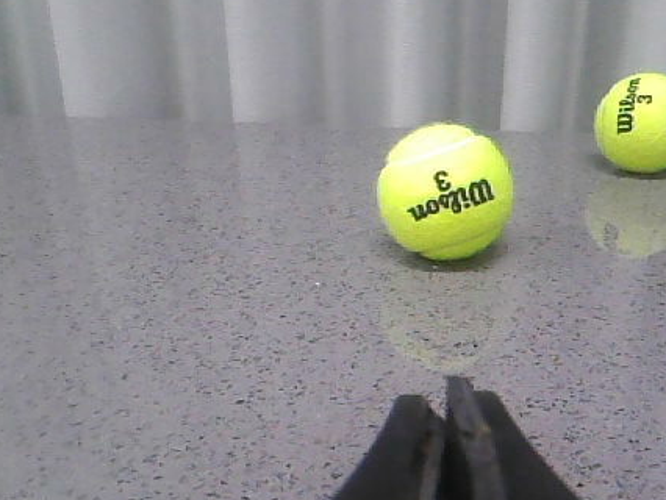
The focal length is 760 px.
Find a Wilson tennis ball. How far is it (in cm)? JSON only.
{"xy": [446, 183], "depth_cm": 35.7}
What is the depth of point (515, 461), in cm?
9.5
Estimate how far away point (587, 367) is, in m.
0.30
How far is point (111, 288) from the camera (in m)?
0.36
